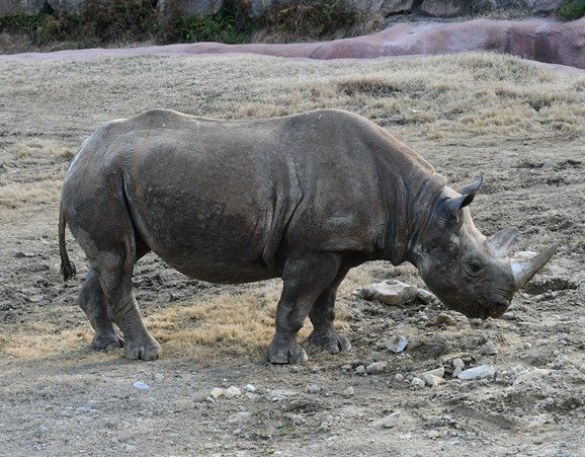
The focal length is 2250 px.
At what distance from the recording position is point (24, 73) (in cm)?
4059

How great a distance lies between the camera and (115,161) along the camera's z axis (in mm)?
15710

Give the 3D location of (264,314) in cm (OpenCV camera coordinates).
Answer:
(-22, 69, 1813)

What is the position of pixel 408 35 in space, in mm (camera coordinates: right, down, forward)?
(2449, -4064, 47450)

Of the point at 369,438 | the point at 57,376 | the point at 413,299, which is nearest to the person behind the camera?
the point at 369,438

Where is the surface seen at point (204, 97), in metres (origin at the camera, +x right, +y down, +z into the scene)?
(-1.35, -2.02, 34.67)

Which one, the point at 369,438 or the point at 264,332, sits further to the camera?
the point at 264,332

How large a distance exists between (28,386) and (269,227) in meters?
2.04

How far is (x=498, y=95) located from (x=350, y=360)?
641 inches

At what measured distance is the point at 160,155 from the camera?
15678mm

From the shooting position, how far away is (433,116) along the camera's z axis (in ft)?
100

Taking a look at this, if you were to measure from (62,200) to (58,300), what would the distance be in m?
4.03

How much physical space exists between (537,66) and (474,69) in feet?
3.88

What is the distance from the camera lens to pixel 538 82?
1313 inches

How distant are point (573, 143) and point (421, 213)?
1191 centimetres

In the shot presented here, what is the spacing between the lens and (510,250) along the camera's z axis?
20.7 m

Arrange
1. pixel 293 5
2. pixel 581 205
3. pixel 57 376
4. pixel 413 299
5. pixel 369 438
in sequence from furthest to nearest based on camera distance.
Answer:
pixel 293 5, pixel 581 205, pixel 413 299, pixel 57 376, pixel 369 438

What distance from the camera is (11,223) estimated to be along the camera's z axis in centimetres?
2492

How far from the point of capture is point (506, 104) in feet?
101

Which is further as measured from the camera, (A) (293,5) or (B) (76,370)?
(A) (293,5)

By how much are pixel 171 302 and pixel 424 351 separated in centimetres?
435

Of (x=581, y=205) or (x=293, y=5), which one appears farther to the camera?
(x=293, y=5)

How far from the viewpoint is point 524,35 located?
4559 centimetres
